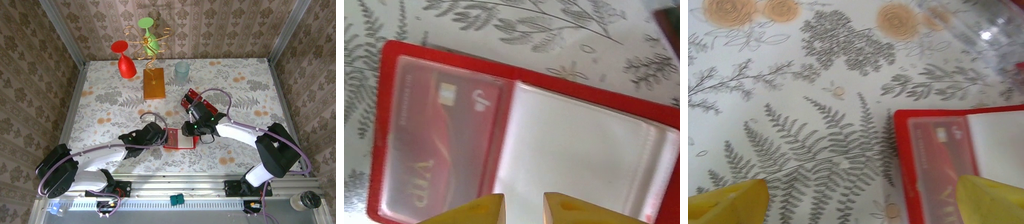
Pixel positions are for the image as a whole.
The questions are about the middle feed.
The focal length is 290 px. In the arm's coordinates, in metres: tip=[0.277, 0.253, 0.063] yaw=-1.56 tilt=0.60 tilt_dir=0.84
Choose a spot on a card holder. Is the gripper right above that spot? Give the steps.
Card holder: at (533, 141)
Spot straight below the gripper: (569, 166)
Error right in the picture ≈ -0.018 m
Error up in the picture ≈ 0.011 m
Picture right, in the arm's axes = (cos(yaw), sin(yaw)) = (cos(-1.56), sin(-1.56)) = (0.011, -1.000)
Picture up, in the arm's axes = (-sin(yaw), cos(yaw)) = (1.000, 0.011)
Move = error right × picture right + error up × picture up = -0.018 × (0.011, -1.000) + 0.011 × (1.000, 0.011) = (0.011, 0.018) m
Target = tip + move = (0.277, 0.253) + (0.011, 0.018) = (0.288, 0.271) m
Distance to move = √(0.011² + 0.018²) = 0.021 m
Lined up (within 0.02 m)? 0.021 ≥ 0.02, so no
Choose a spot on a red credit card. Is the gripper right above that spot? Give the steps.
Red credit card: at (440, 141)
Spot straight below the gripper: (569, 166)
Error right in the picture ≈ -0.064 m
Error up in the picture ≈ 0.011 m
Picture right, in the arm's axes = (cos(yaw), sin(yaw)) = (cos(-1.56), sin(-1.56)) = (0.011, -1.000)
Picture up, in the arm's axes = (-sin(yaw), cos(yaw)) = (1.000, 0.011)
Move = error right × picture right + error up × picture up = -0.064 × (0.011, -1.000) + 0.011 × (1.000, 0.011) = (0.010, 0.064) m
Target = tip + move = (0.277, 0.253) + (0.010, 0.064) = (0.287, 0.317) m
Distance to move = √(0.010² + 0.064²) = 0.065 m
Lined up (within 0.02 m)? 0.065 ≥ 0.02, so no
